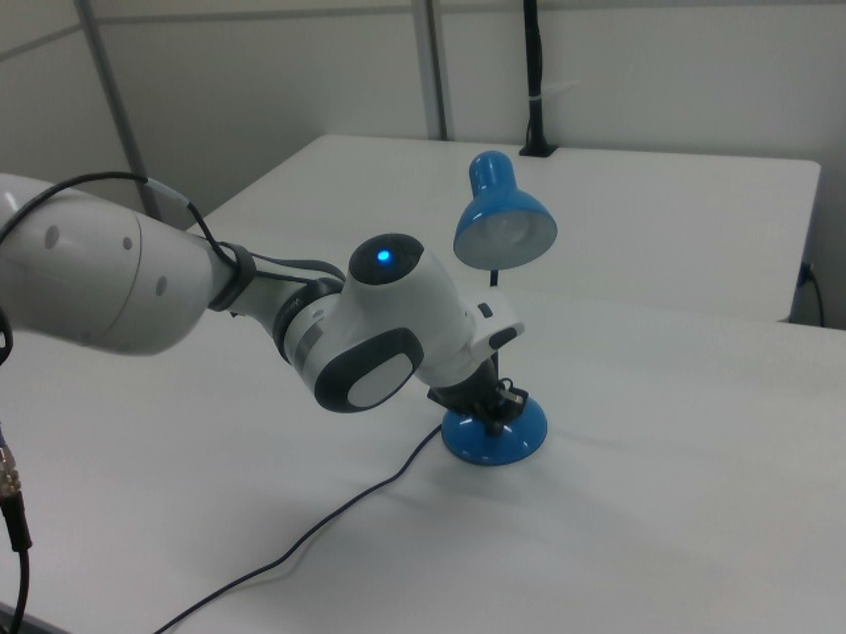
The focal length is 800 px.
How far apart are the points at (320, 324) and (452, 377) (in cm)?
15.8
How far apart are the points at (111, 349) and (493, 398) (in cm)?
44.6
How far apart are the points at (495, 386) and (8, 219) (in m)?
0.54
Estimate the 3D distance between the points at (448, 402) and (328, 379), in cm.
19.6
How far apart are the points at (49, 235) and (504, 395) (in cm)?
53.2
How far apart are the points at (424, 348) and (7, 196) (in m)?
0.40
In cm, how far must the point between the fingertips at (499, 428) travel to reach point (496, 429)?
2.4
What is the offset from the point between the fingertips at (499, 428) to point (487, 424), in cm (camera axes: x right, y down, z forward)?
-1.7, -0.9, -2.6
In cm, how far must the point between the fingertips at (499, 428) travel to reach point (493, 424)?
3.4
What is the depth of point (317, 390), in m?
0.75
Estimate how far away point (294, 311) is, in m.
0.79
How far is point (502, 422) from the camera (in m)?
0.96
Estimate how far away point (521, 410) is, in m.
0.91
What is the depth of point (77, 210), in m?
0.55
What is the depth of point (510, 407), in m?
0.92
